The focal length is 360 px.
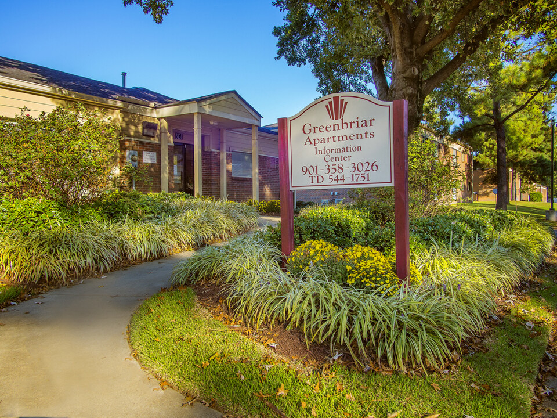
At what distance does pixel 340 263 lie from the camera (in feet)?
13.6

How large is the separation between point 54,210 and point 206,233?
277 centimetres

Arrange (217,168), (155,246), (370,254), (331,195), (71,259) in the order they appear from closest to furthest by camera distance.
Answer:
(370,254) < (71,259) < (155,246) < (217,168) < (331,195)

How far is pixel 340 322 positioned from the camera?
128 inches

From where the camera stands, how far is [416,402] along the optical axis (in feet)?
8.16

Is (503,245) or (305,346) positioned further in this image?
(503,245)

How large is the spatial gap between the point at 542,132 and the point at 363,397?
36.0m

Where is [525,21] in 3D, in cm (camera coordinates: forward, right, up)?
(870, 598, 454)

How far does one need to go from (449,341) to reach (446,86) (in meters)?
12.8

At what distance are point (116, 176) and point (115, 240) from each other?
2.00 meters

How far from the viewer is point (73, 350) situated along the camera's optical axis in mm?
3182

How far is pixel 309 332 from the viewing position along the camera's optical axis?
3311 mm

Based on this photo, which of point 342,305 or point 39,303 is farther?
point 39,303

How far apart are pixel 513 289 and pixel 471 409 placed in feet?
11.5

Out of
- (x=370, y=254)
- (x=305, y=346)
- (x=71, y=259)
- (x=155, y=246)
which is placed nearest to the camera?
(x=305, y=346)

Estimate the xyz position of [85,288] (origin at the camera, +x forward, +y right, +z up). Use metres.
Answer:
(4.86, -2.61, -1.08)

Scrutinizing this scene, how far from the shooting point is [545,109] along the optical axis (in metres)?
16.3

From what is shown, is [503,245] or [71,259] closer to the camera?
[71,259]

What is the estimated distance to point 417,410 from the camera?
2.40 meters

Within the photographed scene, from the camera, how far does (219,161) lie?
1477cm

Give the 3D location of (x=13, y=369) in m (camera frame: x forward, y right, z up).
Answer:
(2.81, -2.07, -1.25)

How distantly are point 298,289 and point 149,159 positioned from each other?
9710mm

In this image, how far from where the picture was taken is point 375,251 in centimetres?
433
